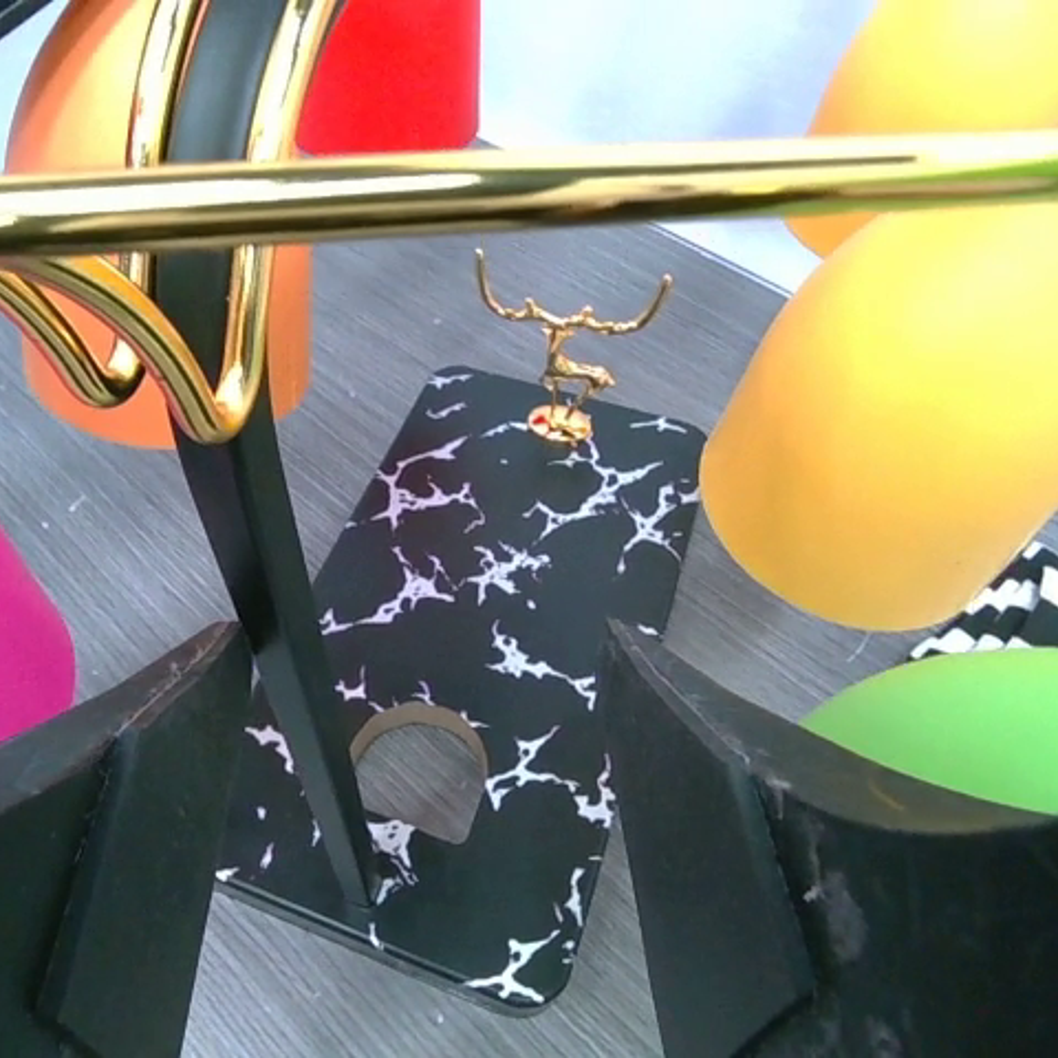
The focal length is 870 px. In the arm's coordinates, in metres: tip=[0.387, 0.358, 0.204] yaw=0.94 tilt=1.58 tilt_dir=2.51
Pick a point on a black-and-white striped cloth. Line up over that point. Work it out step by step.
Black-and-white striped cloth: pixel (1045, 605)
Where the gripper would land: (426, 936)
Gap right in the picture ≈ 0.254 m
Gap up in the picture ≈ 0.126 m
Picture right, in the arm's axes = (cos(yaw), sin(yaw)) = (cos(0.94), sin(0.94)) = (0.590, 0.808)
Picture up, in the arm's axes = (-sin(yaw), cos(yaw)) = (-0.808, 0.590)
Move = gap right × picture right + gap up × picture up = 0.254 × (0.590, 0.808) + 0.126 × (-0.808, 0.590) = (0.048, 0.280) m
Goal = tip + move = (0.387, 0.358) + (0.048, 0.280) = (0.435, 0.638) m
Length of the move = √(0.048² + 0.280²) = 0.284 m
Lined up before moving (within 0.02 m)? 0.284 ≥ 0.02, so no
